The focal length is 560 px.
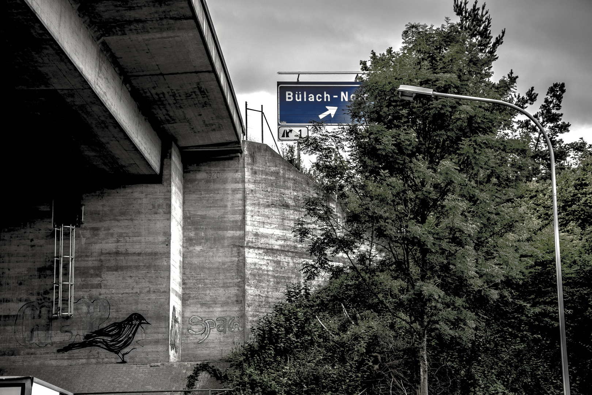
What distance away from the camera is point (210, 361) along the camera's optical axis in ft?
59.5

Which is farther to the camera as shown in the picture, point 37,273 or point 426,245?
point 37,273

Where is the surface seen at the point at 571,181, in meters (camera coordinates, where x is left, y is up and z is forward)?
(-12.71, 0.75, 25.83)

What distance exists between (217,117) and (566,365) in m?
12.4

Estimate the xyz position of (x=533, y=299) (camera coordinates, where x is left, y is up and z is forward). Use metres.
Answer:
(-8.48, -3.63, 19.98)

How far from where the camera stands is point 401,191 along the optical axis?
14.9 metres

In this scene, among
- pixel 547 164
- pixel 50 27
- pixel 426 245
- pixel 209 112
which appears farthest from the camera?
pixel 547 164

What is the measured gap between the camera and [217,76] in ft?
51.2

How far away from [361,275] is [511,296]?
5956mm

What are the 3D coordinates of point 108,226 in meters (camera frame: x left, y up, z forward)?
(6.26, -0.98, 18.73)

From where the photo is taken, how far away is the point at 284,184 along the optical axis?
22.0 meters

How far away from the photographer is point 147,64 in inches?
579

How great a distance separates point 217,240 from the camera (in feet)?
67.4

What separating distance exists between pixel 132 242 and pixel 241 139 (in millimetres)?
5557

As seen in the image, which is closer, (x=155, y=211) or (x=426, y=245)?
(x=426, y=245)

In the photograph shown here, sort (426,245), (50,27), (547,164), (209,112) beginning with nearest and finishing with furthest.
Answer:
(50,27) → (426,245) → (209,112) → (547,164)

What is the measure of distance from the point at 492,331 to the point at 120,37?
14867 mm

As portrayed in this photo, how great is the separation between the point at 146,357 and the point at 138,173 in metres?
5.98

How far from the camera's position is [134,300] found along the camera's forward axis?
18172 mm

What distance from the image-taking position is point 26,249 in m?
18.1

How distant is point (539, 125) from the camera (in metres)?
11.1

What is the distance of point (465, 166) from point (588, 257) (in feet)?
23.8

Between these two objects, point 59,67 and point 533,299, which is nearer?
point 59,67
